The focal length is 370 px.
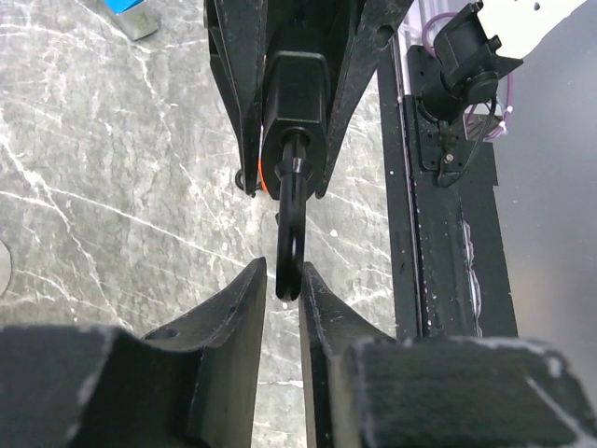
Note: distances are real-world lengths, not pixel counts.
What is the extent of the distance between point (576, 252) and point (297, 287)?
0.526 meters

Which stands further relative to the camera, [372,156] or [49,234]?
[372,156]

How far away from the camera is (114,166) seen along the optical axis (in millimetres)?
439

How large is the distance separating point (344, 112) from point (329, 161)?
0.025 m

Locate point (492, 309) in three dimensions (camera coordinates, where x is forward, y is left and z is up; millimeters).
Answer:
(453, -243, -104)

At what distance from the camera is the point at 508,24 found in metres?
0.355

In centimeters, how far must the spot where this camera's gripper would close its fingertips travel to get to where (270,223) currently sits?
30.0

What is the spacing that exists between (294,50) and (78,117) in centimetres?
41.4

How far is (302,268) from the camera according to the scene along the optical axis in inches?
5.16

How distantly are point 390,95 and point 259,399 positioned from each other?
43.4 cm

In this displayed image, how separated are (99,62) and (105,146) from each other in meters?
0.122

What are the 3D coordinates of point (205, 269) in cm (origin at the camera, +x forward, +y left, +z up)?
(42.3, 10.6, -5.0)

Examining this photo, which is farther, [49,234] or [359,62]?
[49,234]

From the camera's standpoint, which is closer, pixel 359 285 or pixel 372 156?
pixel 359 285

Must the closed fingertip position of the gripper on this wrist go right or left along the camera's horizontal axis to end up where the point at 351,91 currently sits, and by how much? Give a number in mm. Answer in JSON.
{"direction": "right", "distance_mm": 29}

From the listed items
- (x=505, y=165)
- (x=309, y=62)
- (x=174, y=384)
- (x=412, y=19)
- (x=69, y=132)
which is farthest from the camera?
(x=412, y=19)

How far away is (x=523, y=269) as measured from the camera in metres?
0.474

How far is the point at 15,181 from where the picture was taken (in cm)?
41.8

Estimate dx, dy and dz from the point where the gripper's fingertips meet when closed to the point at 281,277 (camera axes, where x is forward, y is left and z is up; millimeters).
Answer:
(-20, 0, 0)

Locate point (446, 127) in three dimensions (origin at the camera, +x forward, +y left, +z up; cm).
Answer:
(50.1, -20.6, 13.6)

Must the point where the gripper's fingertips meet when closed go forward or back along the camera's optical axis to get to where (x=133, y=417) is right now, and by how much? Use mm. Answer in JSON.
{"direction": "back", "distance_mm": 111}

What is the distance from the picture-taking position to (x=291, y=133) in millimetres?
133

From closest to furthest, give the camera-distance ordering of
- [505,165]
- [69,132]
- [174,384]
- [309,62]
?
1. [174,384]
2. [309,62]
3. [69,132]
4. [505,165]

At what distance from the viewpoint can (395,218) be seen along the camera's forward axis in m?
0.476

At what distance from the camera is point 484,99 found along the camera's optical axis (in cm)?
43.3

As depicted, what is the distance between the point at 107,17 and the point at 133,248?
325 mm

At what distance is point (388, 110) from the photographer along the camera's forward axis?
20.34 inches
